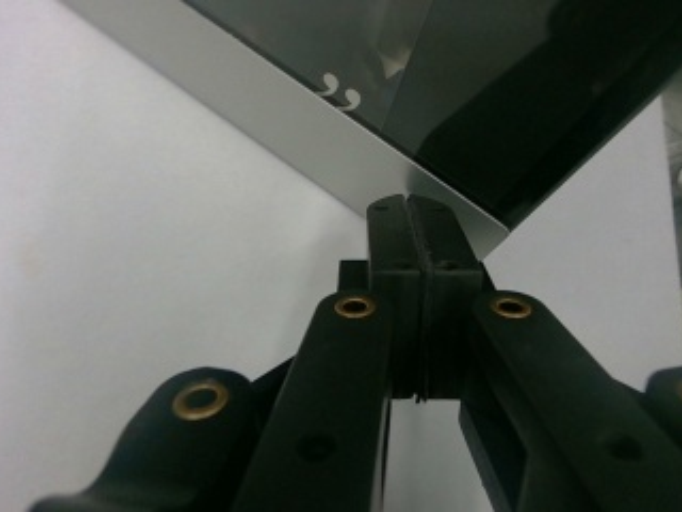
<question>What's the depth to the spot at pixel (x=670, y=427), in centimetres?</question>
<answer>Approx. 5.4 cm.</answer>
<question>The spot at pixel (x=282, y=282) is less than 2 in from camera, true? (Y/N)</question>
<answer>N.</answer>
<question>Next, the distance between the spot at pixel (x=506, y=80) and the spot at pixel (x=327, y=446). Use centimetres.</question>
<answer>Approx. 5.6 cm.</answer>
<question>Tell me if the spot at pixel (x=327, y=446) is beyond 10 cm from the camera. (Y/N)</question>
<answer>N.</answer>
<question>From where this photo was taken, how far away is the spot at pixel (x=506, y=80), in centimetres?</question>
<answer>Approx. 6.7 cm.</answer>
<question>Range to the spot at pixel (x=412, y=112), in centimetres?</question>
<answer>Approx. 8.2 cm.</answer>
